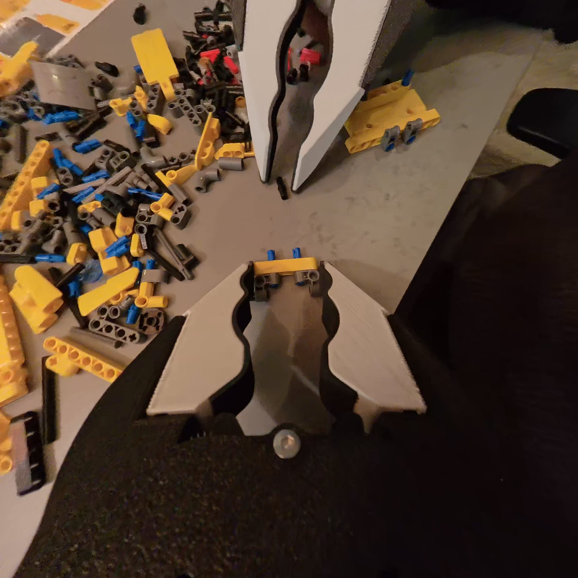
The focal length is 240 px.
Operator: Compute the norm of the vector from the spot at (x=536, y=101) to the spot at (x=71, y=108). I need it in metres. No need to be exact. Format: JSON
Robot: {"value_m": 0.48}
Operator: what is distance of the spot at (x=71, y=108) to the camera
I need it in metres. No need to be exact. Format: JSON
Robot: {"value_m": 0.18}
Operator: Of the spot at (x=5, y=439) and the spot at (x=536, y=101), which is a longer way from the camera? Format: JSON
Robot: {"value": "spot at (x=536, y=101)"}
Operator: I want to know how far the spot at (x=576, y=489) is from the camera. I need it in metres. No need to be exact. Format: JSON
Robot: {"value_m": 0.13}
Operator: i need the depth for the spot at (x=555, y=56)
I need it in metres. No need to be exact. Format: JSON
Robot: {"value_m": 1.15}
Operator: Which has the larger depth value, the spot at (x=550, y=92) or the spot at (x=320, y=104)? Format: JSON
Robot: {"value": "spot at (x=550, y=92)"}
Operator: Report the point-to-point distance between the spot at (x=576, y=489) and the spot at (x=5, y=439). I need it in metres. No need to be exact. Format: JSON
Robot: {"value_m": 0.31}
